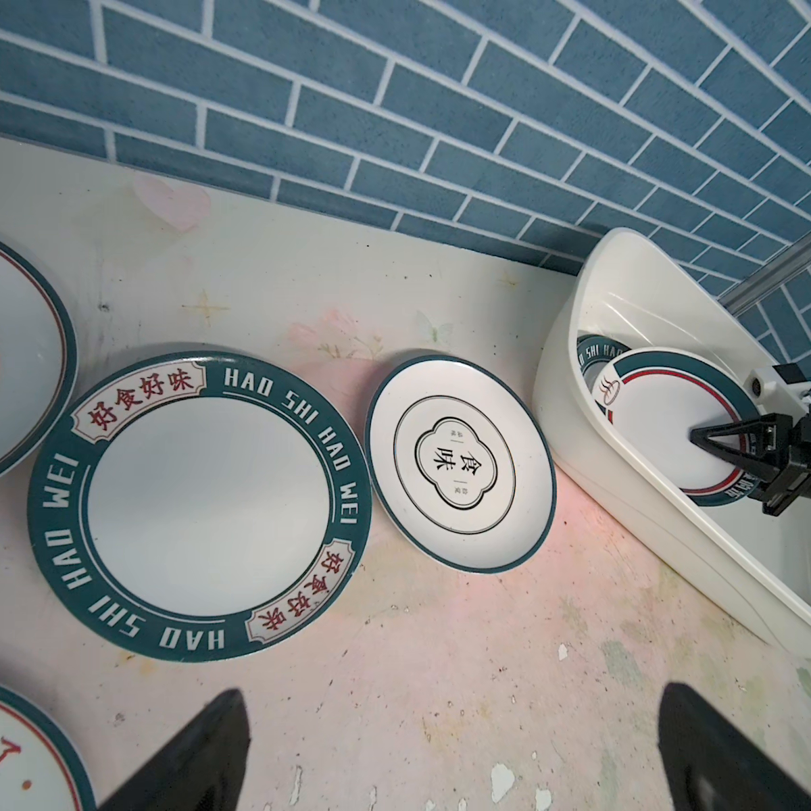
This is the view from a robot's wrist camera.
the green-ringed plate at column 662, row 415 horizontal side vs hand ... right
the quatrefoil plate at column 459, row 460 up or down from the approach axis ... down
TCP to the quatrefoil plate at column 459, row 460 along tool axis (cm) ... 26.8
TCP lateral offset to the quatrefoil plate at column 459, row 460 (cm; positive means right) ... +0.4
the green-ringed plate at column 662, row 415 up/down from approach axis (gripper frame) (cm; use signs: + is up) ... -11.0
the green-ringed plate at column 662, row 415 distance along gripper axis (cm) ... 36.5
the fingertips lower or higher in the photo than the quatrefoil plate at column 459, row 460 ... lower
